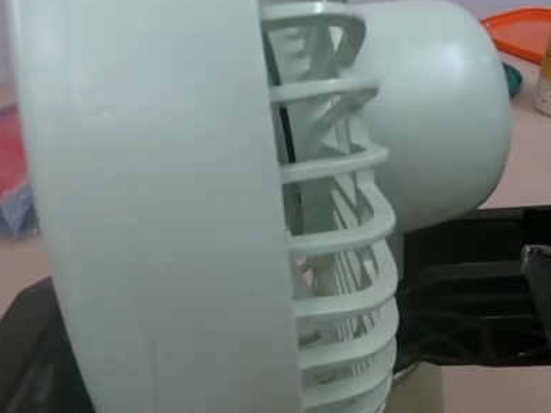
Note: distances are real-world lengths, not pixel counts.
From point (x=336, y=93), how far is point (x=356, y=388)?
My estimate is 1.5 in.

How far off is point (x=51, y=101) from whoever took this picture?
The camera is 2.3 in from point (x=51, y=101).

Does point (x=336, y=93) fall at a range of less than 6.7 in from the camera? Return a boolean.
true

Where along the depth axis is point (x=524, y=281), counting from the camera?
The depth is 4.5 in.

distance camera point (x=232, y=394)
Point (x=232, y=394) sits about 2.4 in away.

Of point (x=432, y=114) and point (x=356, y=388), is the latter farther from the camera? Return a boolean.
false

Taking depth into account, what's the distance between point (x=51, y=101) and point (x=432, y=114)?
Around 2.8 in, point to point.

